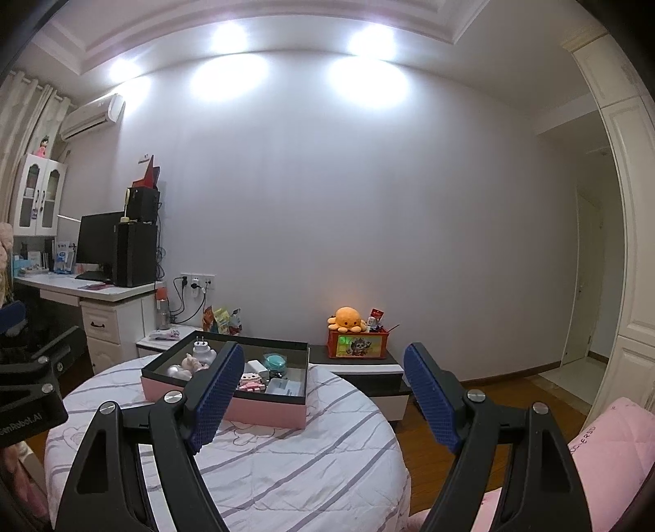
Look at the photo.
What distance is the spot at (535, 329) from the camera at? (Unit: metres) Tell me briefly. 1.72 m or so.
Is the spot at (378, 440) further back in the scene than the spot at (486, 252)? nope
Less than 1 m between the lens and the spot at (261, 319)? nope
